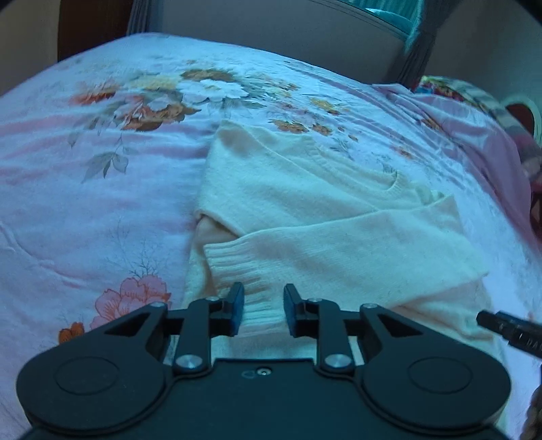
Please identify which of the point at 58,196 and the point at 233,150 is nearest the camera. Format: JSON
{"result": "point at 58,196"}
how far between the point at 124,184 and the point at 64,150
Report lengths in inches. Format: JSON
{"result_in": 4.8}
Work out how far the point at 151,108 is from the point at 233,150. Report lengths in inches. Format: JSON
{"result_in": 6.6}
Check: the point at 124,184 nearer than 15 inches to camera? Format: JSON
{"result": true}
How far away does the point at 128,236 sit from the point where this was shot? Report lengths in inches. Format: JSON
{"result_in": 7.2}
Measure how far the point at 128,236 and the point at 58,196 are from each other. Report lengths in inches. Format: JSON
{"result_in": 3.9}
